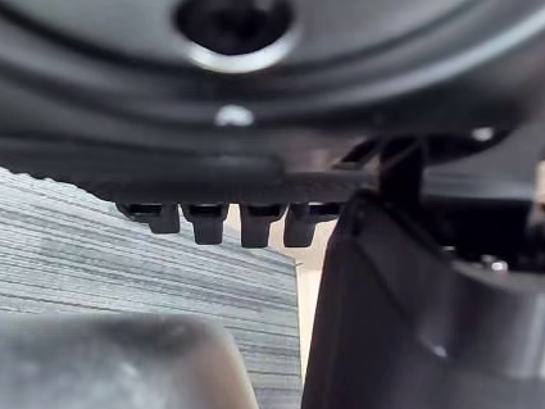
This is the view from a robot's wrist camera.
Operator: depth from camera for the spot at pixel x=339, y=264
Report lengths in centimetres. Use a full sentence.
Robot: In this image, the depth of the spot at pixel x=339, y=264 is roughly 6.2 cm.
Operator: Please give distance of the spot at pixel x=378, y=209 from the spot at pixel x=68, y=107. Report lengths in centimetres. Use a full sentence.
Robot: A string stretched from the spot at pixel x=378, y=209 to the spot at pixel x=68, y=107 would measure 4.5 cm.
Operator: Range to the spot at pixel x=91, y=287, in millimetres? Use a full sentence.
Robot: Seen from the camera, the spot at pixel x=91, y=287 lies at a depth of 453 mm.
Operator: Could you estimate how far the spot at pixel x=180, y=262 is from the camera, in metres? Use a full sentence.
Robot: The estimated depth of the spot at pixel x=180, y=262 from the camera is 0.550 m.
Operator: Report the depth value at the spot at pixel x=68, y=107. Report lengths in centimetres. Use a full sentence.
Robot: Measured from the camera, the spot at pixel x=68, y=107 is 5.0 cm away.
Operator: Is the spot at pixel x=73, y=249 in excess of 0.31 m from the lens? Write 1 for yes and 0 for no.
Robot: 1
